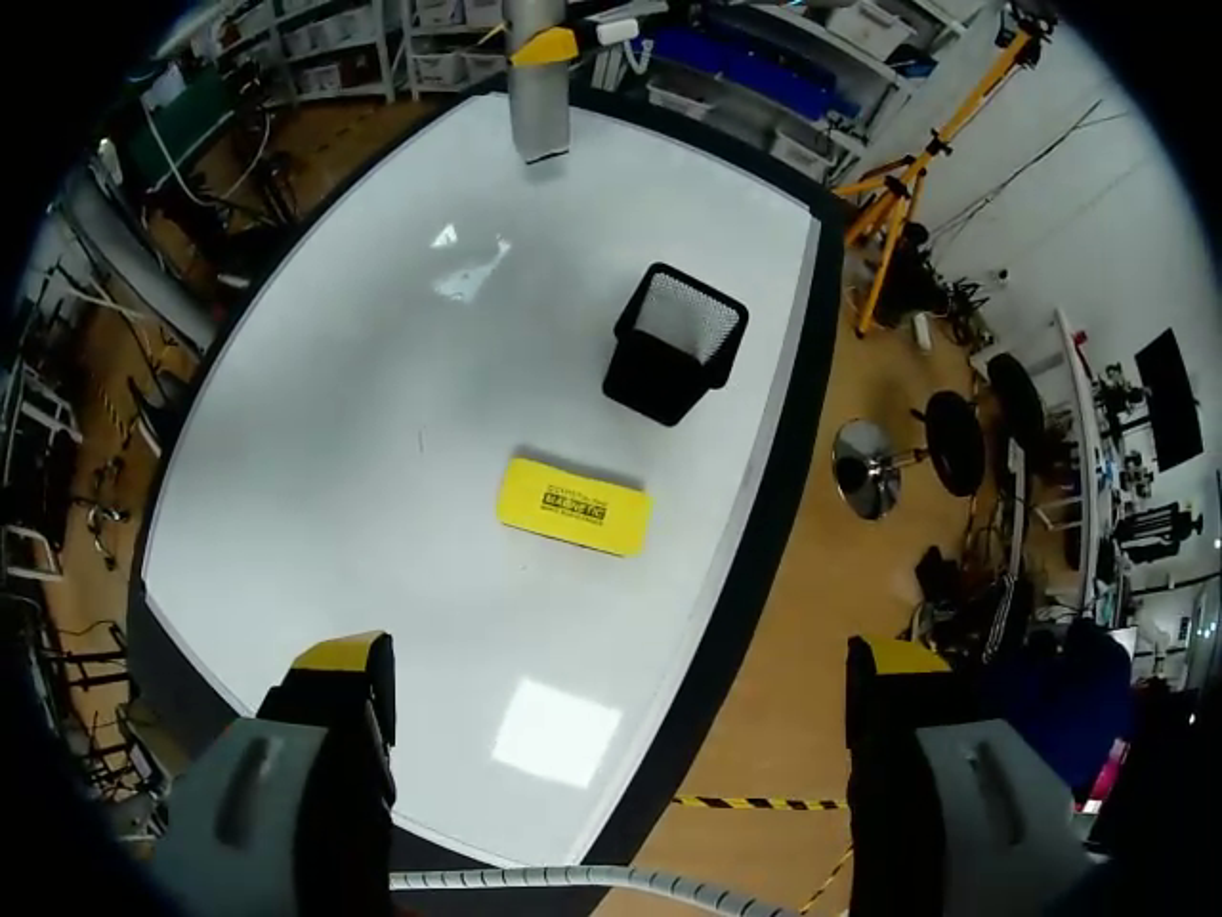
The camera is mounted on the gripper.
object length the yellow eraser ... 108 mm.
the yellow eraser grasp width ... 47 mm.
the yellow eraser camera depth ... 283 mm.
